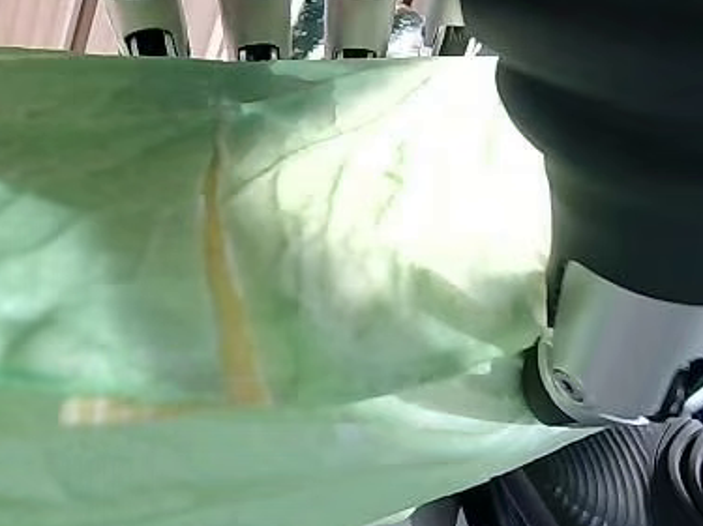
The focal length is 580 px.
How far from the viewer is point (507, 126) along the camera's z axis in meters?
0.137

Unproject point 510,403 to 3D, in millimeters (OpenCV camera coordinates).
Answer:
(31, 27, 118)

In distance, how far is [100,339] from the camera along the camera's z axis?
0.108 m

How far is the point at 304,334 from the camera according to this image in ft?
0.373

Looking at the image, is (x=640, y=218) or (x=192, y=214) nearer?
(x=640, y=218)

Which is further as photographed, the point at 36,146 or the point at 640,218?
the point at 36,146

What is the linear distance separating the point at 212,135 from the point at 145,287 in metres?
0.037

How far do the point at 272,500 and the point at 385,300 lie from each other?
0.142ft

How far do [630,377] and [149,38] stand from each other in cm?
11.7

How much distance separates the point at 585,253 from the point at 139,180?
87 mm

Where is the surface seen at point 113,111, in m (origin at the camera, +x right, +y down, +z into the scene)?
(-0.052, -0.033, 0.124)

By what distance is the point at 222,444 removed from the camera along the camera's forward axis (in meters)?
0.105

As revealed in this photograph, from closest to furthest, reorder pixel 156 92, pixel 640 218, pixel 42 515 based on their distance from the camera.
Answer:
pixel 640 218 < pixel 42 515 < pixel 156 92

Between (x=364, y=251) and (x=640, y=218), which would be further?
(x=364, y=251)

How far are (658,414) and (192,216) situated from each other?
3.60 inches

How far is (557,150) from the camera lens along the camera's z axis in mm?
74

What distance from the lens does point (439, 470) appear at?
121mm

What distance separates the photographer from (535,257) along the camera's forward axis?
0.121 metres

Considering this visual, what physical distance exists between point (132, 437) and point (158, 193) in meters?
0.049

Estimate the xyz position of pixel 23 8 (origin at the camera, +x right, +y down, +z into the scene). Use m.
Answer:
(-0.167, -0.130, 0.282)

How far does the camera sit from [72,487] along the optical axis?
0.329ft

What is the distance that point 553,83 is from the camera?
6.7cm

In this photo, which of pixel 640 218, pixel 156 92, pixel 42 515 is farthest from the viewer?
pixel 156 92
